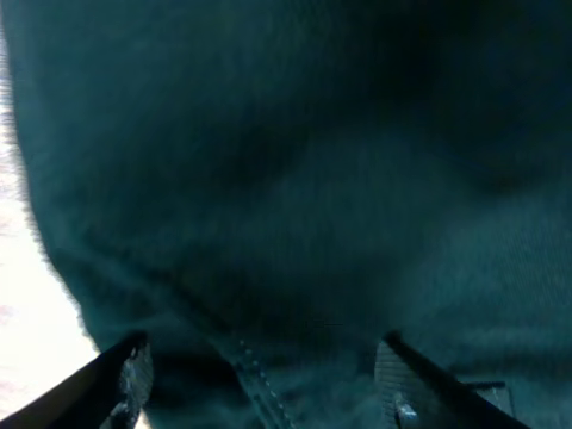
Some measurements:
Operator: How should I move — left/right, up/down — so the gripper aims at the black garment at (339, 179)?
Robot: right: 18 mm, up: 40 mm
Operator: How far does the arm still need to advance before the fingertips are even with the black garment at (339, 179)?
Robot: around 15 mm
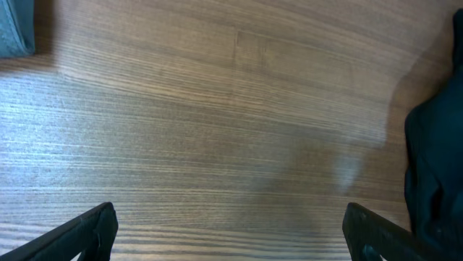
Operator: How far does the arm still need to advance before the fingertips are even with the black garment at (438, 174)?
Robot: around 164 mm
